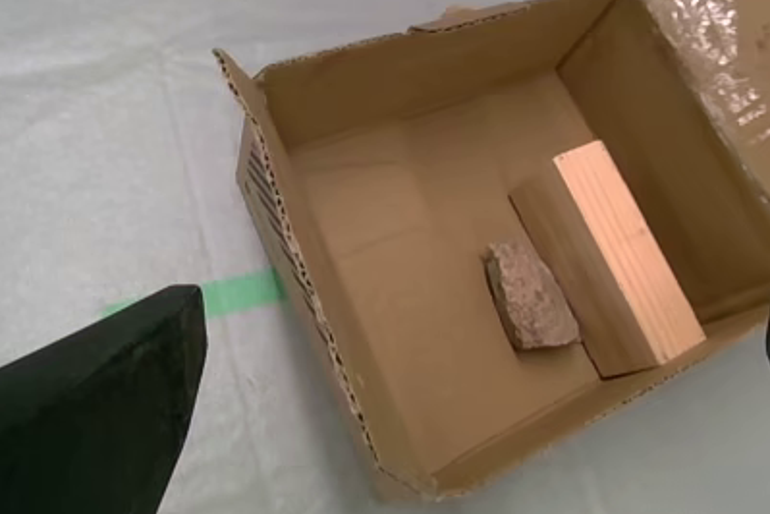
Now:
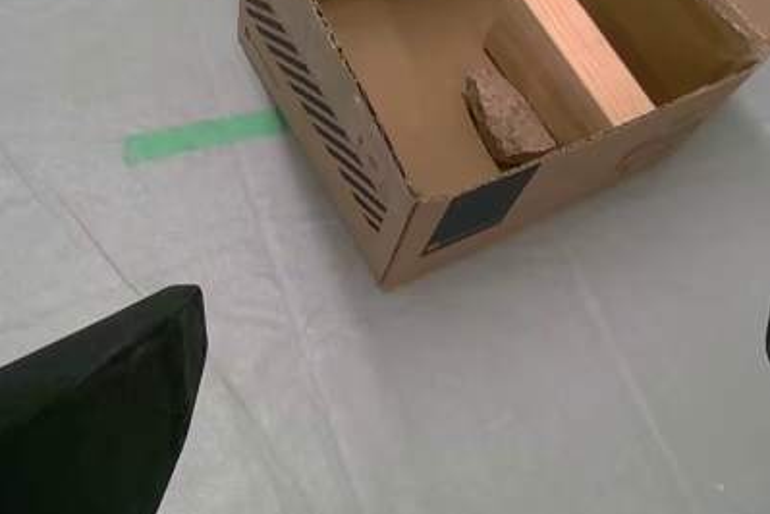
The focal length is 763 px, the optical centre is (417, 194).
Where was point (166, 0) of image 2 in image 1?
[157, 125]
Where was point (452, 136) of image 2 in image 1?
[466, 310]
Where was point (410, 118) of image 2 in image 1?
[422, 287]
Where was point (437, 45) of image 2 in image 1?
[457, 191]
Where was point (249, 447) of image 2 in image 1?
out of view
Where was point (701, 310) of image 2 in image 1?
out of view
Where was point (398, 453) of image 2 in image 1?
out of view
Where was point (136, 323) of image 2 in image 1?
on the gripper
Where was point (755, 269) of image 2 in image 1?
out of view
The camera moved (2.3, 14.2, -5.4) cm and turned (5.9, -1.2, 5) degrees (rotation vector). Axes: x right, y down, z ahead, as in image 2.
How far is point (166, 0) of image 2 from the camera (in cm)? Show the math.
In image 1: (157, 125)
Lens distortion: small
With the camera's turn undone = (157, 125) rotated by (-5.9, 1.2, -5) degrees = (174, 226)
Disparity in y = 226 - 0 = 226 px
Pixels from centre = 226 - 194 = 32 px
Depth = (focal length · move down - pixels from centre · move ahead) / disparity = (763 · 14.2 - 32 · (-5.4)) / 226 = (10834.6 - (-172.8)) / 226 = 11007.4 / 226 = 48.7 cm
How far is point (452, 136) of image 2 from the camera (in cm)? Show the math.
In image 1: (466, 310)
Lens distortion: small
With the camera's turn undone = (466, 310) rotated by (-5.9, 1.2, -5) degrees = (497, 387)
Disparity in y = 387 - 136 = 251 px
Pixels from centre = 387 - 194 = 193 px
Depth = (focal length · move down - pixels from centre · move ahead) / disparity = (763 · 14.2 - 193 · (-5.4)) / 251 = (10834.6 - (-1042.2)) / 251 = 11876.8 / 251 = 47.3 cm
